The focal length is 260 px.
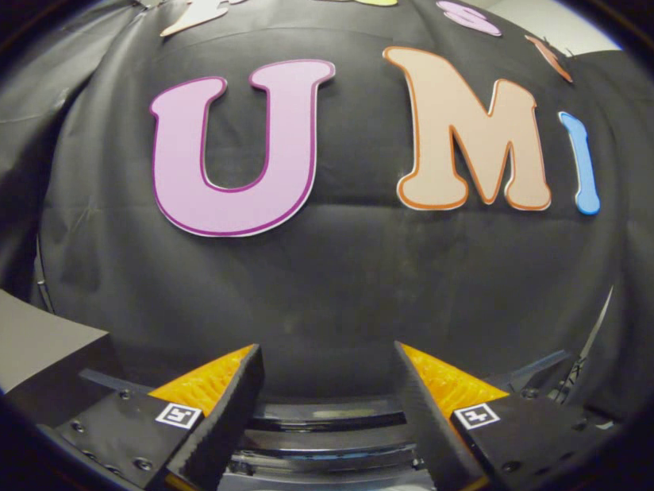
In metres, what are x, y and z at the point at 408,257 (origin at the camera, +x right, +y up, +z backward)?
(0.110, -0.019, -0.341)

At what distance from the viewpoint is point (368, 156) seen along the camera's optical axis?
32.4 cm

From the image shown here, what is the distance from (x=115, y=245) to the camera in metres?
0.331

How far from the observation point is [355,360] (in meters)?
0.354

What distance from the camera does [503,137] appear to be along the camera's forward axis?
0.317m

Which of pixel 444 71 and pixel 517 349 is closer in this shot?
pixel 444 71

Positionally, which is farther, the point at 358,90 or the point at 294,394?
the point at 294,394

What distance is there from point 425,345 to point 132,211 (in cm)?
52.4

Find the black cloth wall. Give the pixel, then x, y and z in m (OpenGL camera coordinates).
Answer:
(329, 288), at (0.004, -0.065, -0.344)

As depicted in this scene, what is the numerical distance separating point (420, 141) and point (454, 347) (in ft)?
1.203

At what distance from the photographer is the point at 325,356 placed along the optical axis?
1.159ft

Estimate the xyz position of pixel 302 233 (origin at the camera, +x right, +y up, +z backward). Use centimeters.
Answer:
(-3.1, 1.7, -33.6)

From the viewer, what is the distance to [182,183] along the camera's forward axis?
0.326 metres

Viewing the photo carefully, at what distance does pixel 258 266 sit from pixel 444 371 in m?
0.283

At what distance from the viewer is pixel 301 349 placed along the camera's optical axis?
35.2 cm

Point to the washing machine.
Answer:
[329,446]

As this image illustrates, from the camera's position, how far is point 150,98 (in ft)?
1.003

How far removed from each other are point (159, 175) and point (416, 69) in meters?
0.439
